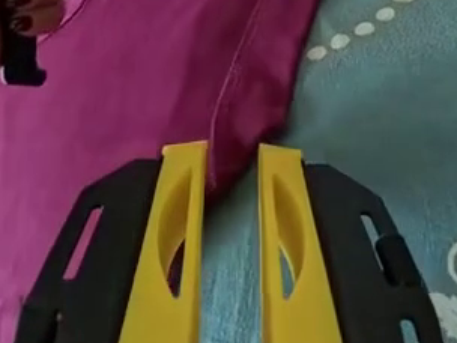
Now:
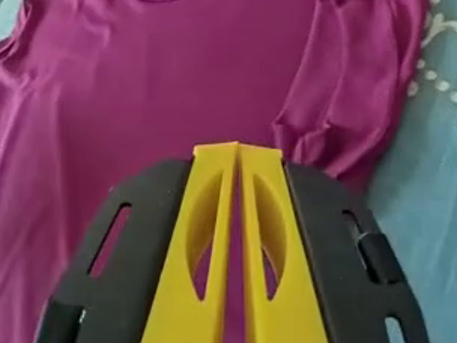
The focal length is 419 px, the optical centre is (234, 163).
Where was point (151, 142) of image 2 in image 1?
[10, 187]
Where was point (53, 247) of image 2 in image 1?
out of view
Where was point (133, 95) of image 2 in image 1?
out of view
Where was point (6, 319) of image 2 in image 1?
out of view
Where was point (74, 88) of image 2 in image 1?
out of view
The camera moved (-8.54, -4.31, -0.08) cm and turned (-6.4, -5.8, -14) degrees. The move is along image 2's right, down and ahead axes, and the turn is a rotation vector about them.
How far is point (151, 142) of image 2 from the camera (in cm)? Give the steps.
Same point in image 1: (10, 187)
Lens distortion: too large to triangulate
Depth by eye ≈ 35.5 cm
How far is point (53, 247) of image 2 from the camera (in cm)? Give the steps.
Same point in image 1: out of view, so can't triangulate
Depth by eye ≈ 35.2 cm
